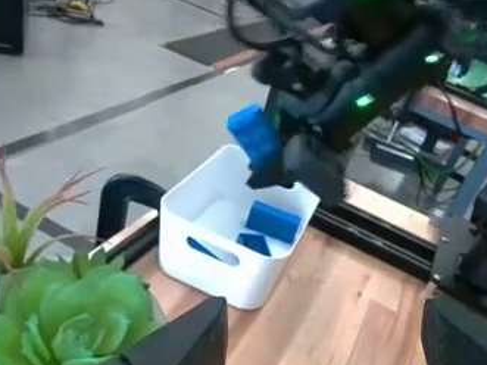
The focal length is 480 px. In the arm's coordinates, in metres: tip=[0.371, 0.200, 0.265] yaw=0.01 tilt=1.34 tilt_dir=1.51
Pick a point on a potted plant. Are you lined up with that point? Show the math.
Potted plant: pixel (33, 318)
Where the gripper would land, going straight down: below the image
Offset right in the image: about -0.105 m
Offset up in the image: about 0.085 m
Image right, in the arm's axes = (cos(yaw), sin(yaw)) = (cos(0.01), sin(0.01)) = (1.000, 0.010)
Image up, in the arm's axes = (-sin(yaw), cos(yaw)) = (-0.010, 1.000)
Move = offset right * image right + offset up * image up = -0.105 * (1.000, 0.010) + 0.085 * (-0.010, 1.000) = (-0.106, 0.084) m
Goal = tip + move = (0.371, 0.200) + (-0.106, 0.084) = (0.265, 0.284) m
Distance to move = sqrt((-0.106)^2 + 0.084^2) = 0.135 m
Lined up (within 0.02 m)? 0.135 >= 0.02, so no
